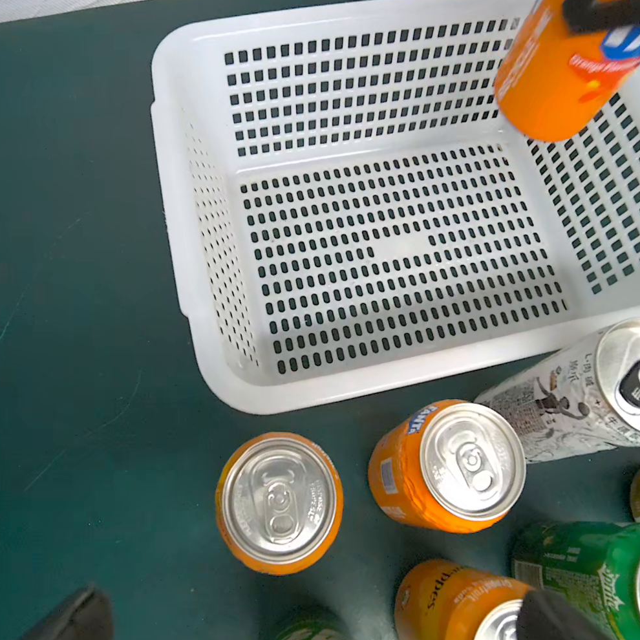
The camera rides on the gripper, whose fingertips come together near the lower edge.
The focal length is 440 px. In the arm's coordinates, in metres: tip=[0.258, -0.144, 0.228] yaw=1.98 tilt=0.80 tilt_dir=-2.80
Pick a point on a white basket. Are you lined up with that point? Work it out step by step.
White basket: pixel (370, 383)
Where the gripper would land, going straight down: (298, 571)
Gap right in the picture ≈ 0.037 m
Gap up in the picture ≈ 0.086 m
Picture right, in the arm's axes = (cos(yaw), sin(yaw)) = (cos(1.98), sin(1.98)) = (-0.398, 0.917)
Picture up, in the arm's axes = (-sin(yaw), cos(yaw)) = (-0.917, -0.398)
Move = gap right × picture right + gap up × picture up = 0.037 × (-0.398, 0.917) + 0.086 × (-0.917, -0.398) = (-0.094, 0.000) m
New position = tip + move = (0.258, -0.144) + (-0.094, 0.000) = (0.164, -0.144) m
Length of the move = √((-0.094)² + 0.000²) = 0.094 m
Lined up (within 0.02 m)? 0.094 ≥ 0.02, so no
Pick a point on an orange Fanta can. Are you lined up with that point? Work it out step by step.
Orange Fanta can: pixel (554, 81)
Where the gripper would land, going straight down: (298, 571)
Gap right in the picture ≈ 0.133 m
Gap up in the picture ≈ 0.228 m
Picture right, in the arm's axes = (cos(yaw), sin(yaw)) = (cos(1.98), sin(1.98)) = (-0.398, 0.917)
Picture up, in the arm's axes = (-sin(yaw), cos(yaw)) = (-0.917, -0.398)
Move = gap right × picture right + gap up × picture up = 0.133 × (-0.398, 0.917) + 0.228 × (-0.917, -0.398) = (-0.262, 0.031) m
New position = tip + move = (0.258, -0.144) + (-0.262, 0.031) = (-0.004, -0.113) m
Length of the move = √((-0.262)² + 0.031²) = 0.264 m
Lined up (within 0.02 m)? 0.264 ≥ 0.02, so no
